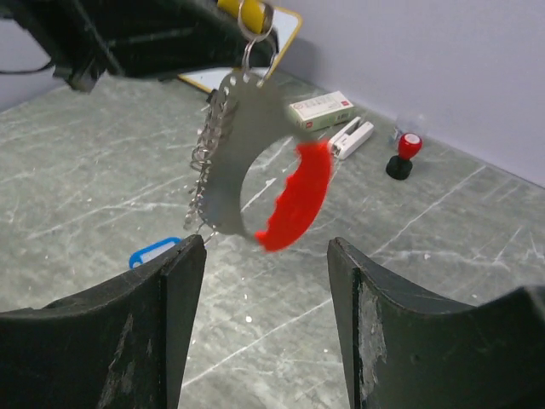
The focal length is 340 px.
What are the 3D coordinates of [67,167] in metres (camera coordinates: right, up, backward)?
(-0.348, 0.057, -0.547)

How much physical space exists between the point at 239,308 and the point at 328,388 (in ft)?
0.442

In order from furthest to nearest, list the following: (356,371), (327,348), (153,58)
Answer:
(327,348)
(153,58)
(356,371)

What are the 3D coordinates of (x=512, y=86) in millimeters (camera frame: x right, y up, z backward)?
(374, 185, -530)

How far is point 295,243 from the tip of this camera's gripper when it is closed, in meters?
0.334

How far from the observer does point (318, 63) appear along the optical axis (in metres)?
0.733

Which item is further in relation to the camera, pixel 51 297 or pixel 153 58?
pixel 51 297

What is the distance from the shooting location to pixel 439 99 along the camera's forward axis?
617 millimetres

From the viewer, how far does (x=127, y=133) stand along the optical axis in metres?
0.608

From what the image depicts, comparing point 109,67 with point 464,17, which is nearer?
point 109,67

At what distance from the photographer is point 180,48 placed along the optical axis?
6.69 inches

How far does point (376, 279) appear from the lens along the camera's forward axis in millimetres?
90

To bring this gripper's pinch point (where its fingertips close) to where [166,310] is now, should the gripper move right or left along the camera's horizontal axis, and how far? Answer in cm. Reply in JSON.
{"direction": "left", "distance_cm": 3.0}

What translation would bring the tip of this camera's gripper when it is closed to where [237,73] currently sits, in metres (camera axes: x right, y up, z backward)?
(-0.018, 0.083, -0.023)

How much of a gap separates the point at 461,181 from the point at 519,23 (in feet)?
0.804

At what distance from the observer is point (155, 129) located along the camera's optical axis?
0.617 metres

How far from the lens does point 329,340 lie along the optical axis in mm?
397

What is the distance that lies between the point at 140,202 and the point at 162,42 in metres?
0.385

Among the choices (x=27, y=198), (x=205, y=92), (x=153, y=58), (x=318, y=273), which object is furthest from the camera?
(x=205, y=92)

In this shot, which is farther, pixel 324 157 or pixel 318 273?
pixel 318 273

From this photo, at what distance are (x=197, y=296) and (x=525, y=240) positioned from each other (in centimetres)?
55.4

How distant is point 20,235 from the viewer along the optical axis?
463 mm

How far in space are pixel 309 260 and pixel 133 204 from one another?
27.9cm

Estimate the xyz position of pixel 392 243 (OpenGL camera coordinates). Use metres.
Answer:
(0.167, -0.060, -0.489)

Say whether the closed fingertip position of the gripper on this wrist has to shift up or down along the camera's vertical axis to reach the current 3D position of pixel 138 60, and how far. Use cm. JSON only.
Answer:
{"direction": "up", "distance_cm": 9.0}

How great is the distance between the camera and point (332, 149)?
59.0 cm

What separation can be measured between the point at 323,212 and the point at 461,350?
47.2cm
